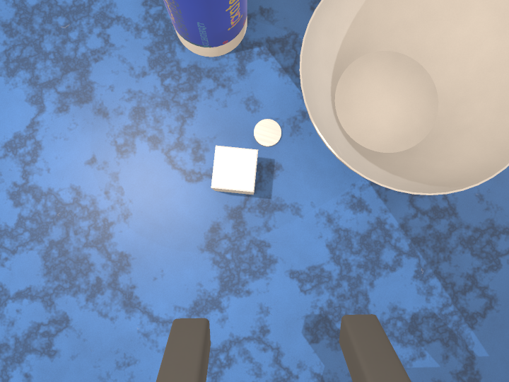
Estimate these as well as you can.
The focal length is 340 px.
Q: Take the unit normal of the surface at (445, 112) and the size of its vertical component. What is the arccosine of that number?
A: Around 48 degrees
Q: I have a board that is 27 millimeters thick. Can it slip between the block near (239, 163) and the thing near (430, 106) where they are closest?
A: Yes
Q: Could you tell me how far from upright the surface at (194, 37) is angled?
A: Around 0 degrees
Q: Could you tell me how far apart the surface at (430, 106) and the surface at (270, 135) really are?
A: Around 126 millimeters
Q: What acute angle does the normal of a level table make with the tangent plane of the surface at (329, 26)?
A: Around 31 degrees
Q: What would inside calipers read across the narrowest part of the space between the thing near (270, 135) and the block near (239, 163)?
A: Around 10 millimeters
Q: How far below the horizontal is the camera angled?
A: Around 86 degrees
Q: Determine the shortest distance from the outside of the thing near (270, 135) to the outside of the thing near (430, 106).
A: Around 35 millimeters
